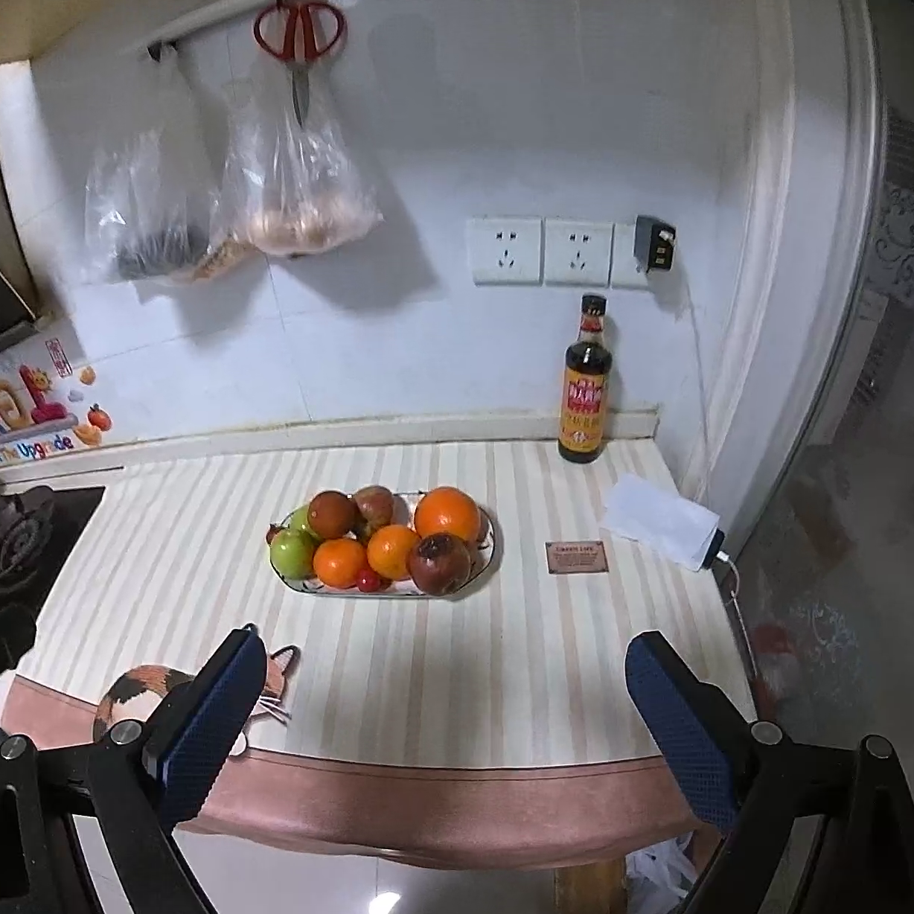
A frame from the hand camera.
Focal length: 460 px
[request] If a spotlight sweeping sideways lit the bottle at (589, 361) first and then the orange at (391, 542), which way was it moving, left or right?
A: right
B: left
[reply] B
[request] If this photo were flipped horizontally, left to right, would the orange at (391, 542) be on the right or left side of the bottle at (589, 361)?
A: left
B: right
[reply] B
